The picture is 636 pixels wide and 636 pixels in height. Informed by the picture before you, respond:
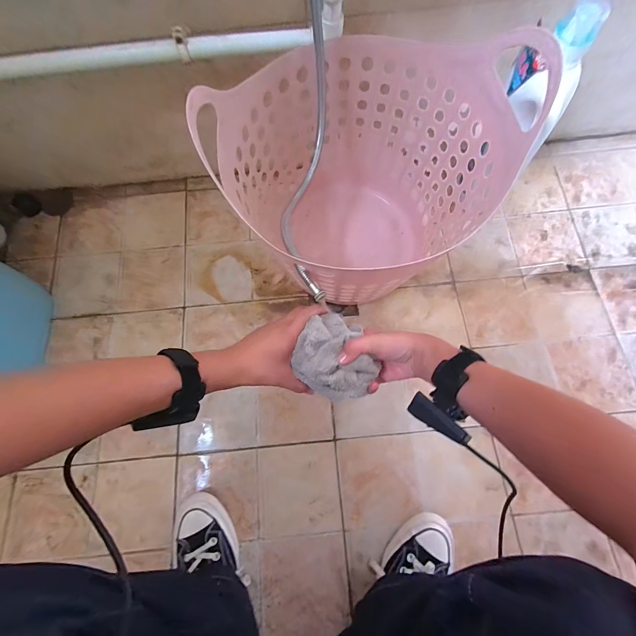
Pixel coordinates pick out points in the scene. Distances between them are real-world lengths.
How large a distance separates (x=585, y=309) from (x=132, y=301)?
38.56 inches

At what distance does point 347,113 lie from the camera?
573mm

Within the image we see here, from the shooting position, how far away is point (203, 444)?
0.590 meters

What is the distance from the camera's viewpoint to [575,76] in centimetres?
47.7

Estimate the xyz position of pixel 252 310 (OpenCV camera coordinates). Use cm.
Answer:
(-14.4, -1.6, 67.1)

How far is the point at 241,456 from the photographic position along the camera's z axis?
578mm

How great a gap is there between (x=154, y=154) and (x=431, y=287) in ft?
2.255

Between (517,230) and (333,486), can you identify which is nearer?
(333,486)

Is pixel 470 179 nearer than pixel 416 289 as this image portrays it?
Yes

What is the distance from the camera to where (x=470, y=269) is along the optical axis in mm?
682

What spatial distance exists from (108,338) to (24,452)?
1.653 ft

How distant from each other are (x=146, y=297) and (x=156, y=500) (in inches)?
16.04

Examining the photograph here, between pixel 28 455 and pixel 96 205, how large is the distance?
72.3 centimetres

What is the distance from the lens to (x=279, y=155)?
574 millimetres

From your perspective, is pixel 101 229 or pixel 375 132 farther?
pixel 101 229

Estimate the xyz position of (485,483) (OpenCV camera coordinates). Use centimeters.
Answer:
(30.0, 29.7, 54.7)

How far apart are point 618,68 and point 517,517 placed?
0.869m

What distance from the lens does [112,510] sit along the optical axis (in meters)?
0.551

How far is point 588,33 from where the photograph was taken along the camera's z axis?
1.416ft

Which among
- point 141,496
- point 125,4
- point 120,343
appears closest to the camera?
point 125,4

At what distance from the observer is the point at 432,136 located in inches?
21.24

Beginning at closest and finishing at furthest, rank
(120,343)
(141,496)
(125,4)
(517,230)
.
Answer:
(125,4)
(141,496)
(120,343)
(517,230)

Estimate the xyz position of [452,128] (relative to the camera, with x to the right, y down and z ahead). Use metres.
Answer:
(0.221, -0.312, 0.502)
